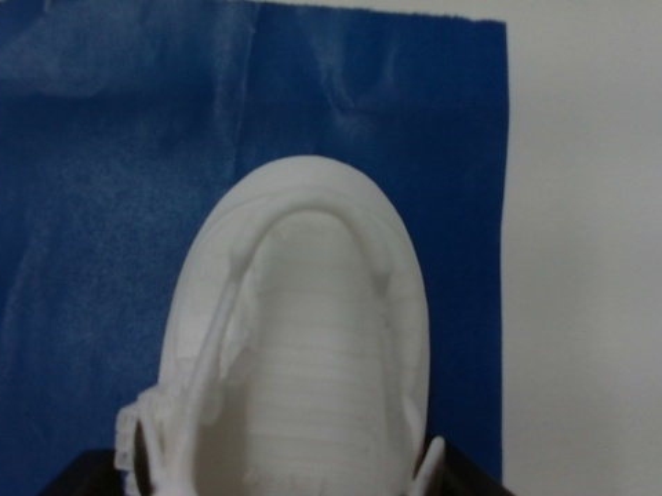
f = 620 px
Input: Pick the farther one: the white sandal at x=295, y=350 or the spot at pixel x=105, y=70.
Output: The spot at pixel x=105, y=70
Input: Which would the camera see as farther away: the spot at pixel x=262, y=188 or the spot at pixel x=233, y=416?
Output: The spot at pixel x=262, y=188
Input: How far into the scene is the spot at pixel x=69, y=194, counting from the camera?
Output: 5.6 inches
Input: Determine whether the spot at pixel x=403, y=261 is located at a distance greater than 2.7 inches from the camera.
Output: Yes
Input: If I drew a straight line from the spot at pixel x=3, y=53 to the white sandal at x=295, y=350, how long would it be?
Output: 3.8 inches
